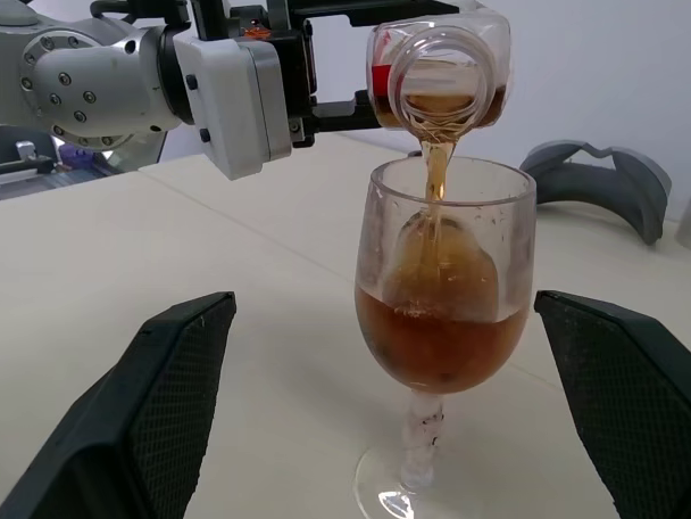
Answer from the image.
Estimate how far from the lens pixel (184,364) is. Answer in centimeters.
7.3 cm

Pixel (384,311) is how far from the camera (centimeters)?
16.6 cm

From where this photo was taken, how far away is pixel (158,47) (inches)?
8.1 in

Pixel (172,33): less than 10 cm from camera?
no

